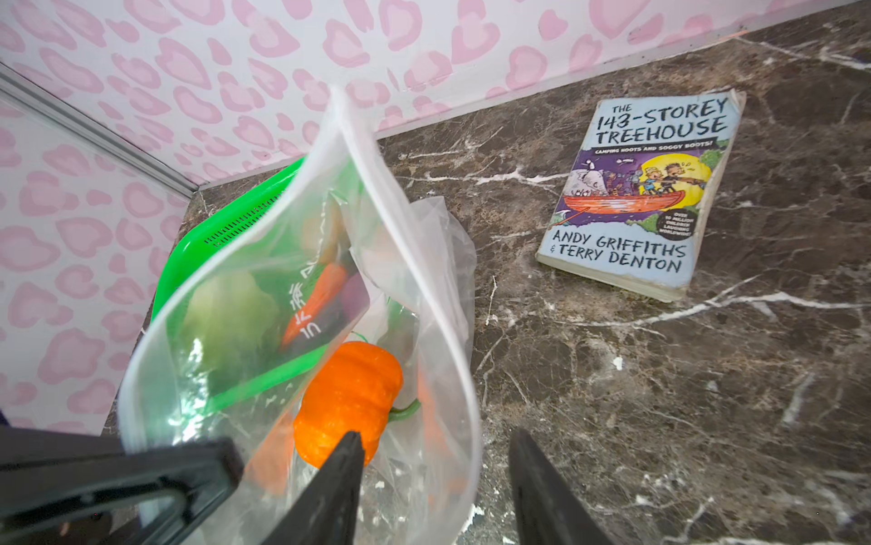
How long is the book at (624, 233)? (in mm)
201 millimetres

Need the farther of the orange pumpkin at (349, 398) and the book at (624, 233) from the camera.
The book

